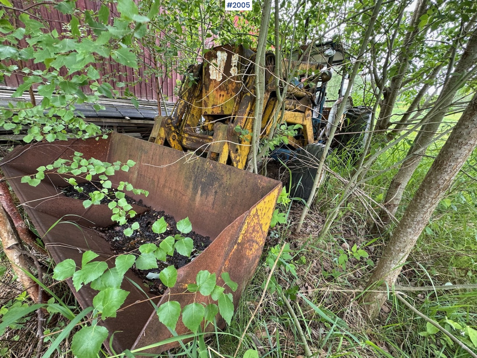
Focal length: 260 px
(1) How wide should I open the fingers to get around the green leaf near [109, 301]? Give it in cm. Reply in plain English.
Solution: Something like 5.0 cm.
